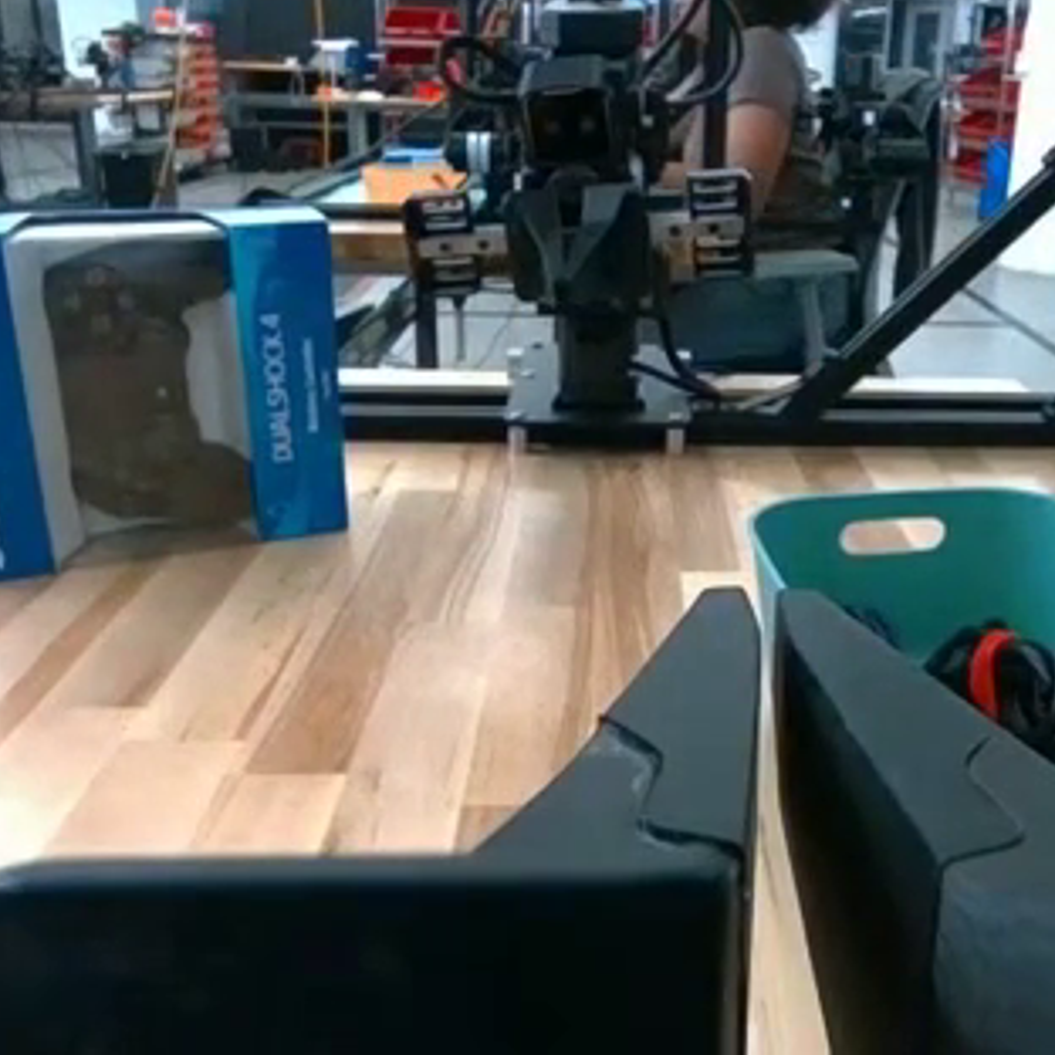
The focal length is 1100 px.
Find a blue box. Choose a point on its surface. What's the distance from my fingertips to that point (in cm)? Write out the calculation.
Where the fingertips would meet: at (792, 646), depth ≈ 11.0 cm
Blue box: at (130, 329), depth ≈ 52.7 cm
Forward = object depth − fingertip depth = 52.7 − 11.0 = 41.7 cm
Right of the fingertips ≈ -28.1 cm
Down from the fingertips ≈ -7.9 cm
Straight-line distance = √(forward² + right² + down²) = √(41.7² + (-28.1)² + (-7.9)²) = 50.9 cm
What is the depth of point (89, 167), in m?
4.329
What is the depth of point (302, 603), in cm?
51.1
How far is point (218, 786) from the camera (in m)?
0.387
